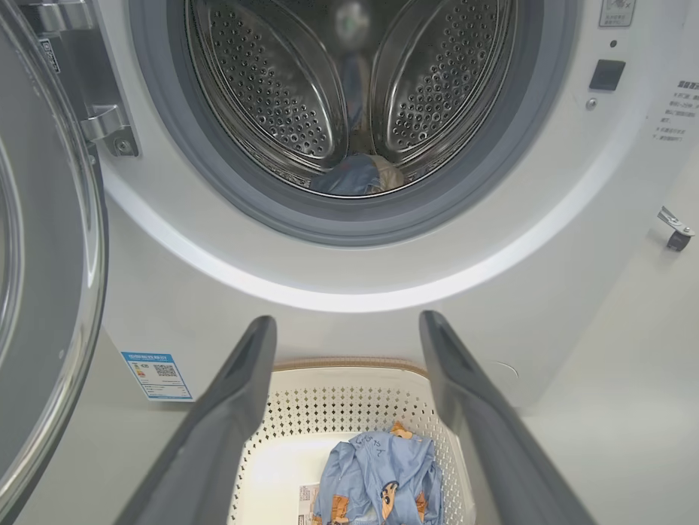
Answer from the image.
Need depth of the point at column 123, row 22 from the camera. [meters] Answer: The depth is 0.266 m.
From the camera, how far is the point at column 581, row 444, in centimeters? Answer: Estimated at 57.5 cm.
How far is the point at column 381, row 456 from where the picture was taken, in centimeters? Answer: I'd estimate 41.4 cm.
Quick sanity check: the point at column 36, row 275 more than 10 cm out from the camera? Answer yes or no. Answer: Yes
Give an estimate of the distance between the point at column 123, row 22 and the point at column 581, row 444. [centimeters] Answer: I'd say 77.5 cm.
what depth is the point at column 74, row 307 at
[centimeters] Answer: About 24.2 cm from the camera.
